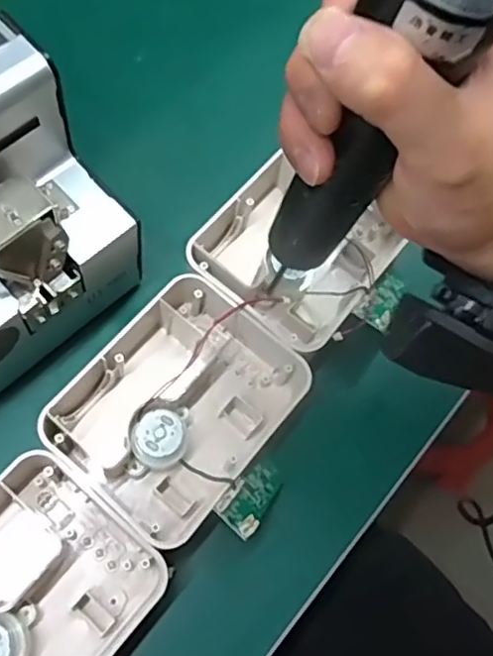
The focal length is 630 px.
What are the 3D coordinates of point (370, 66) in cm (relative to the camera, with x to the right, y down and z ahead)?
(3.5, -7.4, 17.8)

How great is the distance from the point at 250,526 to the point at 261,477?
4.2cm

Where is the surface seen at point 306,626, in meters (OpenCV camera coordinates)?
(0.043, 0.219, 0.470)

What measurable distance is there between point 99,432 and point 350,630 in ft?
0.85

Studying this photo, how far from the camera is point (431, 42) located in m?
0.18

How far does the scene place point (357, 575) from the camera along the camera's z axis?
0.49 meters

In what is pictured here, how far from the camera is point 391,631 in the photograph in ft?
1.55

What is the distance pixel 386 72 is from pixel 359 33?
0.02 metres

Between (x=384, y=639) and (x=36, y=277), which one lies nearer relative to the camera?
(x=36, y=277)

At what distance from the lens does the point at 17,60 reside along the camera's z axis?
0.879ft

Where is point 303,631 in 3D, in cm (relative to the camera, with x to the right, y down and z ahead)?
(4.1, 22.2, 46.8)

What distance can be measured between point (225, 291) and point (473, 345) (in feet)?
0.48

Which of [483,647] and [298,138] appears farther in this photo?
[483,647]

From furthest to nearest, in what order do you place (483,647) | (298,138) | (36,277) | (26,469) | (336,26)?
1. (483,647)
2. (26,469)
3. (36,277)
4. (298,138)
5. (336,26)

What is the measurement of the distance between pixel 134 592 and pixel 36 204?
20.6cm

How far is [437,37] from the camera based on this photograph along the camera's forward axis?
177 mm

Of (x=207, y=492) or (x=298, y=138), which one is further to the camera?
(x=207, y=492)

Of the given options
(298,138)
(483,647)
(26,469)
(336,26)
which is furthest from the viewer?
(483,647)

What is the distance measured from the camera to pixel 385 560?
491mm

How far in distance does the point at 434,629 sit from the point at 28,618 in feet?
0.99

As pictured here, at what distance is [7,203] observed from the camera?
0.29 metres

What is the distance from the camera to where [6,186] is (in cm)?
29.1

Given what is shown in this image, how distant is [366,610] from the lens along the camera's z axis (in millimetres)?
479
